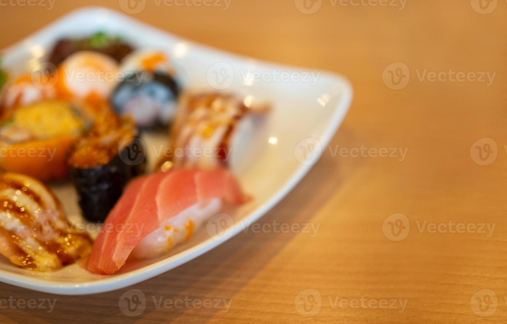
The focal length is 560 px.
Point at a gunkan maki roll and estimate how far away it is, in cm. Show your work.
Position in the image: (106, 164)
Opposite edges: (87, 218), (122, 117)
Span in pixels = √((122 - 87)² + (218 - 117)²) = 107 px
Physical span ≈ 4.8 cm
Distance from the camera = focal length × physical span / span in pixels = 560 × 4.8 / 107 = 25.1 cm
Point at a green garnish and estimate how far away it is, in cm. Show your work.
Position in the image: (102, 40)
Opposite edges: (90, 41), (119, 39)
Span in pixels = √((119 - 90)² + (41 - 39)²) = 29 px
Physical span ≈ 1.9 cm
Distance from the camera = focal length × physical span / span in pixels = 560 × 1.9 / 29 = 36.7 cm
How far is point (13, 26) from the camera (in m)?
0.418
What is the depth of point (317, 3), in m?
0.448
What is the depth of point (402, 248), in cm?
23.7
